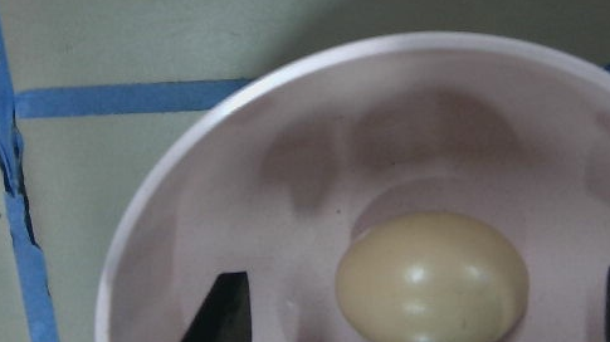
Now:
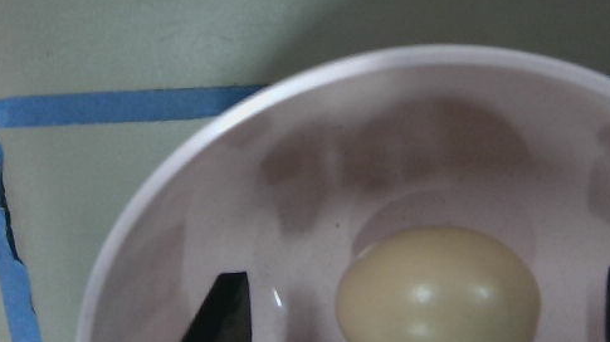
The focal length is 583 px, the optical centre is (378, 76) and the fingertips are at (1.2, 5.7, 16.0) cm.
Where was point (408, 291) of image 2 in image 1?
[402, 270]
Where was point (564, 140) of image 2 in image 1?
[551, 127]
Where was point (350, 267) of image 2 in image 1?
[349, 249]
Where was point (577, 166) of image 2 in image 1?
[567, 155]
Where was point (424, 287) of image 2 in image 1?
[418, 266]
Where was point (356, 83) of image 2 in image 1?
[357, 73]
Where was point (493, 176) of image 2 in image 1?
[487, 164]
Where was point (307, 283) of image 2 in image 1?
[309, 266]
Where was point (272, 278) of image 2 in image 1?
[276, 261]
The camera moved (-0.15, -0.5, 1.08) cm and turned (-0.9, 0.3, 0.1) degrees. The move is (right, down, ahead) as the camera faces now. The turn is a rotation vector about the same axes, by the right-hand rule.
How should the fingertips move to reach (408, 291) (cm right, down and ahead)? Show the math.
In image 1: (402, 270)
Lens distortion: small
Without the rotation = (402, 270) rotated by (0.9, -0.3, -0.1) degrees = (399, 260)
Parallax in y = 260 - 291 = -31 px
Pixels from centre = 260 - 76 = 184 px
Depth = (focal length * move down - pixels from centre * move ahead) / parallax = (583 * (-0.5) - 184 * 1.08) / (-31) = (-291.5 - 198.72) / (-31) = -490.22 / (-31) = 15.8 cm
Right of the camera = (x - centre x) * depth / focal length = (408 - 378) * 15.8 / 583 = 0.8 cm
Down from the camera = (y - centre y) * depth / focal length = (291 - 76) * 15.8 / 583 = 5.8 cm
Offset = (right, down, depth) - fingertips = (0.8, 5.8, 15.8) - (1.2, 5.7, 16.0) = (-0.4, 0.1, -0.2) cm
Would the fingertips close on that exact spot? yes
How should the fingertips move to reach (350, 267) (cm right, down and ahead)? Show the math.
In image 1: (349, 249)
Lens distortion: small
Without the rotation = (349, 249) rotated by (0.9, -0.3, -0.1) degrees = (346, 239)
Parallax in y = 239 - 267 = -28 px
Pixels from centre = 239 - 76 = 163 px
Depth = (focal length * move down - pixels from centre * move ahead) / parallax = (583 * (-0.5) - 163 * 1.08) / (-28) = (-291.5 - 176.04) / (-28) = -467.54 / (-28) = 16.7 cm
Right of the camera = (x - centre x) * depth / focal length = (350 - 378) * 16.7 / 583 = -0.8 cm
Down from the camera = (y - centre y) * depth / focal length = (267 - 76) * 16.7 / 583 = 5.5 cm
Offset = (right, down, depth) - fingertips = (-0.8, 5.5, 16.7) - (1.2, 5.7, 16.0) = (-2.0, -0.2, 0.7) cm
Would the fingertips close on that exact spot? maybe
